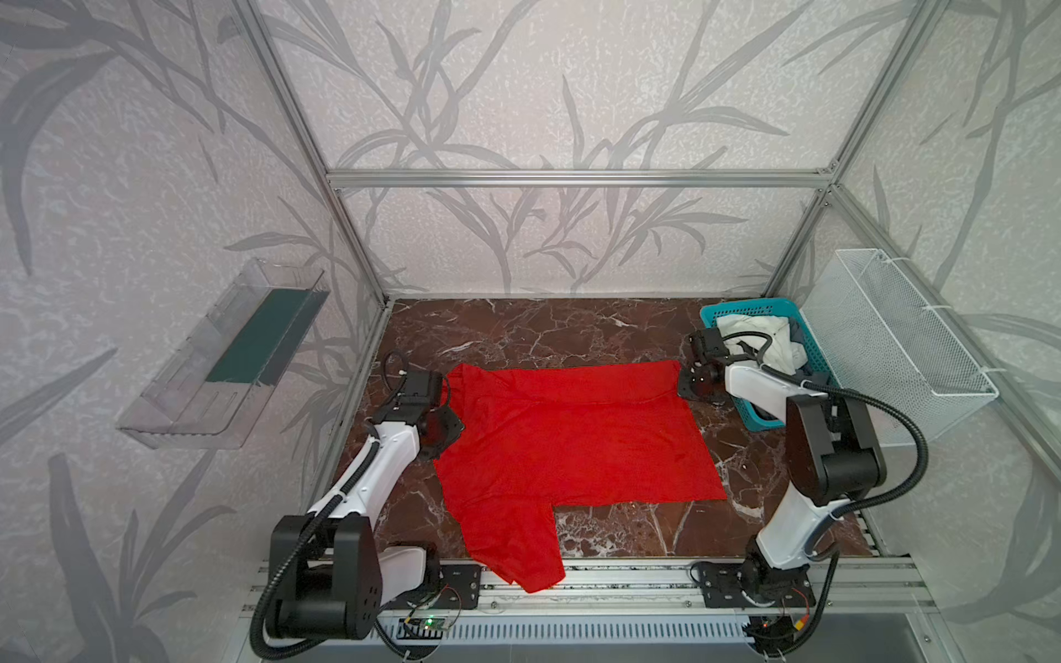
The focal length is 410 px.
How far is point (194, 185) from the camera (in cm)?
64.6
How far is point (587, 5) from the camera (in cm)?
74.3
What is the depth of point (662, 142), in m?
0.93
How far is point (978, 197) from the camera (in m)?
0.67
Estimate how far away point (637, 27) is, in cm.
76.4
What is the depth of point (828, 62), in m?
0.81
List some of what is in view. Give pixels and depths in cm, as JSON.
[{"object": "aluminium frame", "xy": [334, 179], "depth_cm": 96.4}, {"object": "green circuit board", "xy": [409, 628], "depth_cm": 72.9}]
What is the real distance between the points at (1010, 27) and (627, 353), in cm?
87.4
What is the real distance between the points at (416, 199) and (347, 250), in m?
0.25
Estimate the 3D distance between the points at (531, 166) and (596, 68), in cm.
25.1
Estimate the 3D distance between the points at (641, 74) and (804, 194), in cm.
52.5
